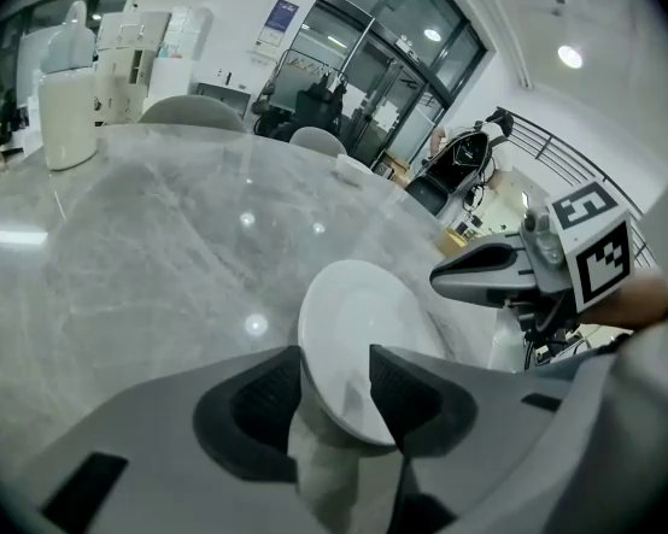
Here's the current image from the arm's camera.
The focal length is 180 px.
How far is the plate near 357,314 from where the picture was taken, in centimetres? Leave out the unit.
12.9
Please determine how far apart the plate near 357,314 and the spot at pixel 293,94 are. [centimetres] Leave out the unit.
341.3
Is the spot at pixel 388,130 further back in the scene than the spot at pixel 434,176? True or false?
True
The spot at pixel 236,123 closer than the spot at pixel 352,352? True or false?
False
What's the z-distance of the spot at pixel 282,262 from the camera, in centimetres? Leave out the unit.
17.4
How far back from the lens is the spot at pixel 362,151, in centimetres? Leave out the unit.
342.6
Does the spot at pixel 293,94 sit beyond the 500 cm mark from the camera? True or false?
False
